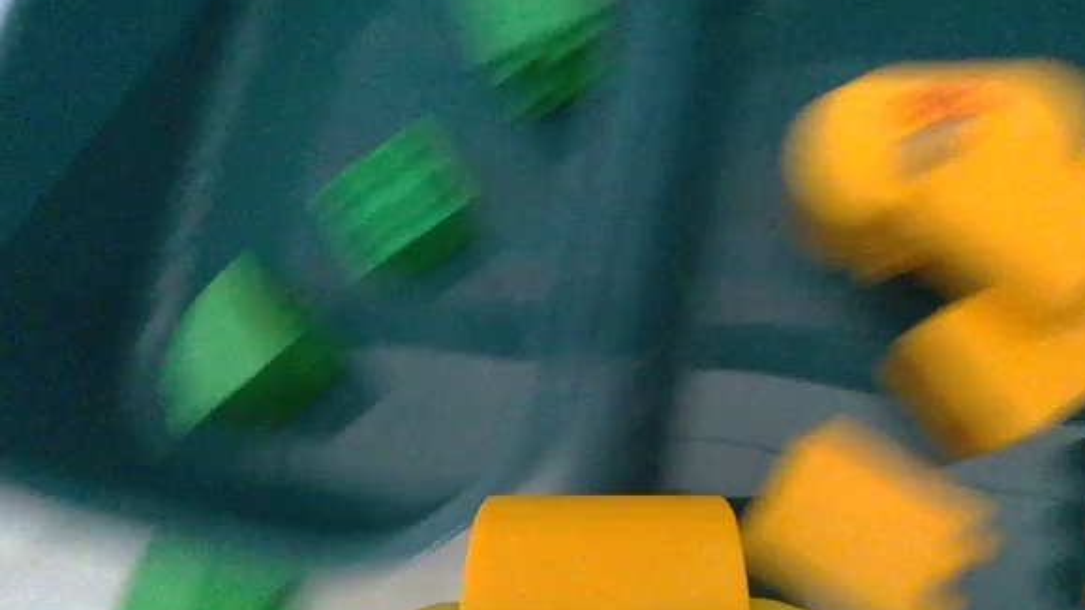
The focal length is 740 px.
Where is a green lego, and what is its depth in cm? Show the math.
Pixel: (248, 361)
Edge pixels: (185, 313), (286, 421)
Size in the image = sqrt((286 - 185)^2 + (421 - 313)^2) = 148 px
Physical size ≈ 4.0 cm
Depth = focal length * physical size / size in the image = 740 * 4.0 / 148 = 20.0 cm
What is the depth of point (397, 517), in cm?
20.3
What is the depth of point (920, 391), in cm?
18.6
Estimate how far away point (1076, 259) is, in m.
0.154
